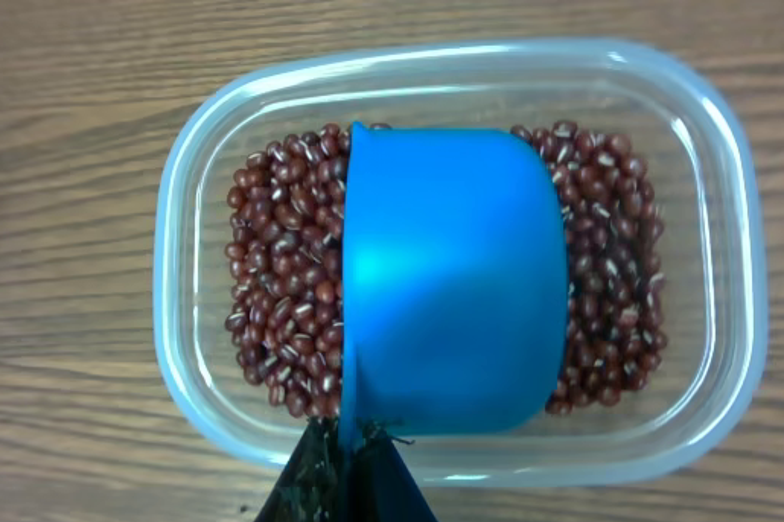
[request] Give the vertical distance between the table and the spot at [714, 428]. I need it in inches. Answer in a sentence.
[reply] Measured up from the table, the spot at [714, 428] is at 2.8 inches.
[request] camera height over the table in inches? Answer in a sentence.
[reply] The lens's height over the table is 7.9 inches.
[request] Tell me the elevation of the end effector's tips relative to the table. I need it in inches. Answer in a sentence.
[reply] To bring its tips level with the table, the hand must descend 4.1 inches.
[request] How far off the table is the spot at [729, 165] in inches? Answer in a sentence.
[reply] Relative to the table, the height of the spot at [729, 165] is 2.8 inches.
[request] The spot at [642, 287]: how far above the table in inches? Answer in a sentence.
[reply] The spot at [642, 287] is 1.7 inches above the table.
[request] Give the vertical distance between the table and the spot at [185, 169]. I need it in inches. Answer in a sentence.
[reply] Measured up from the table, the spot at [185, 169] is at 2.8 inches.
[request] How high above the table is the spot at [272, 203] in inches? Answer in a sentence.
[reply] Relative to the table, the height of the spot at [272, 203] is 2.2 inches.
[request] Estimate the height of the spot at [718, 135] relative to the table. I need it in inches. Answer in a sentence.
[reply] Relative to the table, the height of the spot at [718, 135] is 2.8 inches.
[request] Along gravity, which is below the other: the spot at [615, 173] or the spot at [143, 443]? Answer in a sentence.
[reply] Of the spot at [615, 173] and the spot at [143, 443], the spot at [143, 443] is lower.
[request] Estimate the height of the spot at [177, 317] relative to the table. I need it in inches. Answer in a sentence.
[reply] Relative to the table, the height of the spot at [177, 317] is 2.8 inches.
